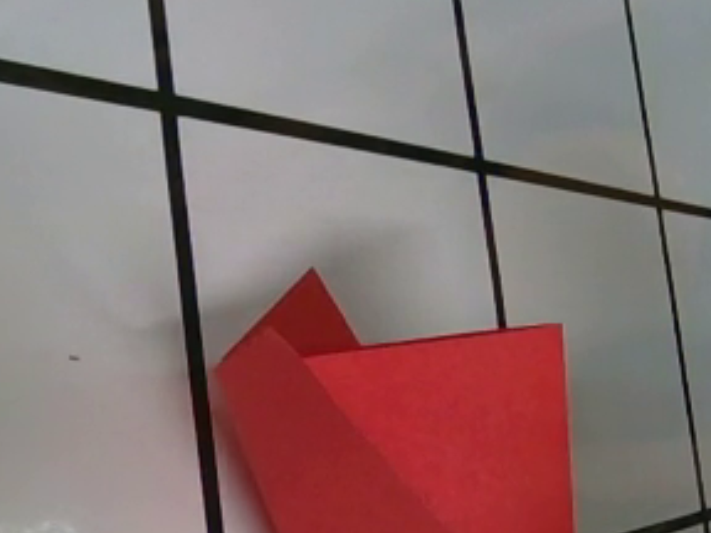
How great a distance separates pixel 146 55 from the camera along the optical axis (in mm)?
179

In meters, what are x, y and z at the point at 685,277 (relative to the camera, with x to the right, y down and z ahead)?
(0.106, 0.005, 0.336)

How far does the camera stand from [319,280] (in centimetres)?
19.7

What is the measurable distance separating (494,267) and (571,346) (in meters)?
0.038

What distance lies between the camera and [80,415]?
150 millimetres

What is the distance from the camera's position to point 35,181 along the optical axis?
0.506ft

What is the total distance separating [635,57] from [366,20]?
0.459 feet

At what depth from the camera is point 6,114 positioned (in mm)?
153

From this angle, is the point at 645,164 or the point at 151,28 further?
the point at 645,164

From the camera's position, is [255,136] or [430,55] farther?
[430,55]

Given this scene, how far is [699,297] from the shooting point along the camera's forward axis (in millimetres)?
341

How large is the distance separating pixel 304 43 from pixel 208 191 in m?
0.047

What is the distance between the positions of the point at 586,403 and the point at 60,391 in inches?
6.48

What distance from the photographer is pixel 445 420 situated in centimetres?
19.0

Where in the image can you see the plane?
[425, 507]

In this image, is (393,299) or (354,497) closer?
(354,497)

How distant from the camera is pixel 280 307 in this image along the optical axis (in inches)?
7.41

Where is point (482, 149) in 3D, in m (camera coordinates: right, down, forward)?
(0.031, -0.029, 0.257)
